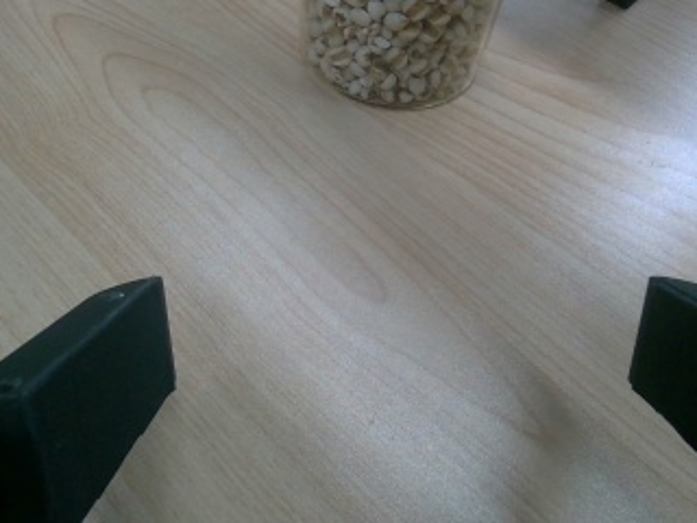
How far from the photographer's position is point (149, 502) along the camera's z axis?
0.094 meters

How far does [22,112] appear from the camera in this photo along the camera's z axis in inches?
5.86

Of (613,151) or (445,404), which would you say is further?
(613,151)

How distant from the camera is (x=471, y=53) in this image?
151 millimetres

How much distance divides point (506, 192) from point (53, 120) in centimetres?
14.1

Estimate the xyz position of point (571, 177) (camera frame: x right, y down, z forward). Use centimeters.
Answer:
(7.1, -2.7, 14.8)

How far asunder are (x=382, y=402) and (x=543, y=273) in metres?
0.058

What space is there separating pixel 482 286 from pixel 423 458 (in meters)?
0.047

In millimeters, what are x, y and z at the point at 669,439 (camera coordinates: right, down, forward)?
(74, 41, 106)

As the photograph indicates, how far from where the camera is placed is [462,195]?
0.141m

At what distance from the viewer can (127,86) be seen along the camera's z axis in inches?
6.23

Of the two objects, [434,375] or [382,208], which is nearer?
[434,375]

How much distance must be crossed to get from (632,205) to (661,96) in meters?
0.061

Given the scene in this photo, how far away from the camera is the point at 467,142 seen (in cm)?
15.3

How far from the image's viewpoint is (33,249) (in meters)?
0.123

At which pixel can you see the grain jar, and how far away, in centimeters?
(401, 51), 14.1 centimeters

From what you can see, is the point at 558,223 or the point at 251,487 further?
the point at 558,223

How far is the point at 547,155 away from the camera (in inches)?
6.00
